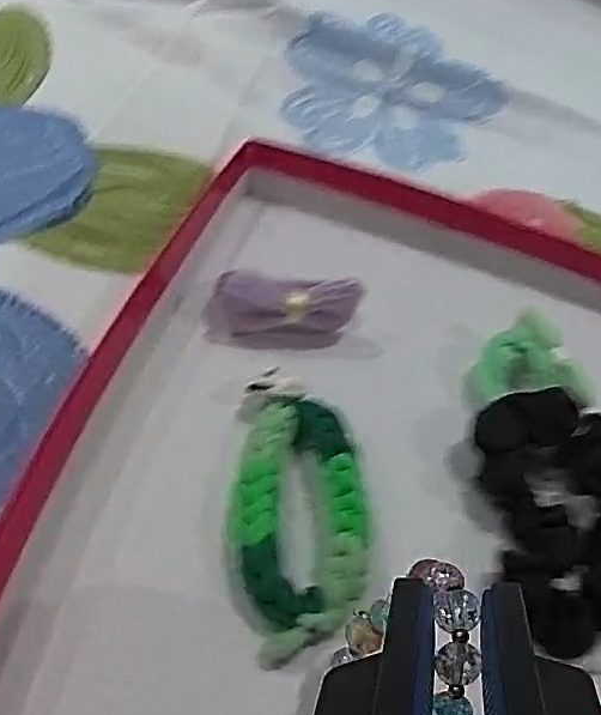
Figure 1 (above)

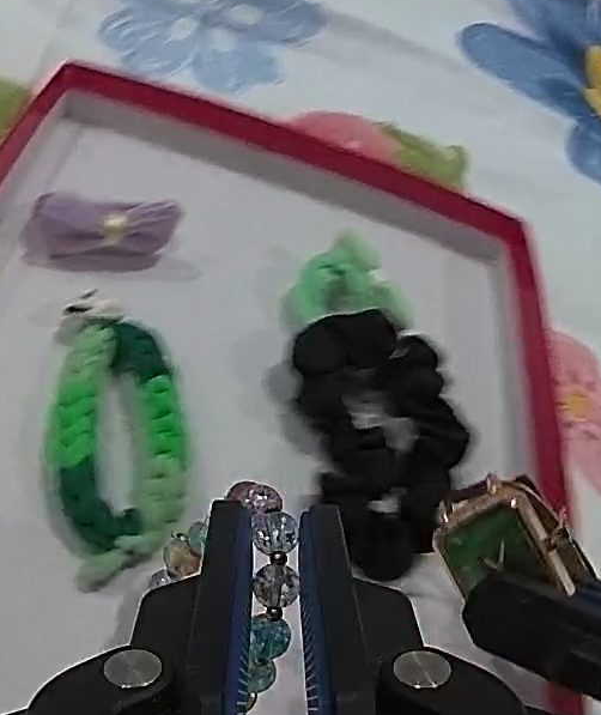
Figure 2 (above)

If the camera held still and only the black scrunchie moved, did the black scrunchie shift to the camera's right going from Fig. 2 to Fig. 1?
yes
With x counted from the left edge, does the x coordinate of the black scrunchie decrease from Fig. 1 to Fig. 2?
yes
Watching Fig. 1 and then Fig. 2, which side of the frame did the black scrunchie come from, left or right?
right
